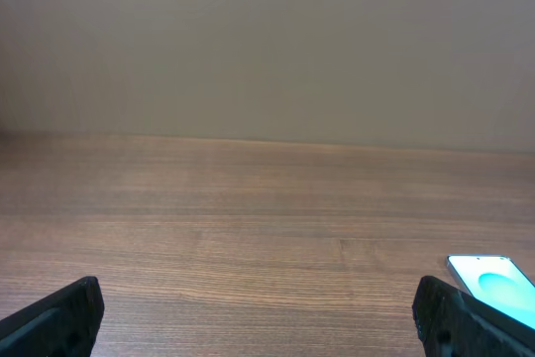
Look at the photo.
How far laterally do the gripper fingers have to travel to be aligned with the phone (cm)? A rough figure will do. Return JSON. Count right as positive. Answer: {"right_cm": 24}
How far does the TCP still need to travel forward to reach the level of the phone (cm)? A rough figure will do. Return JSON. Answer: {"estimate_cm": 18}
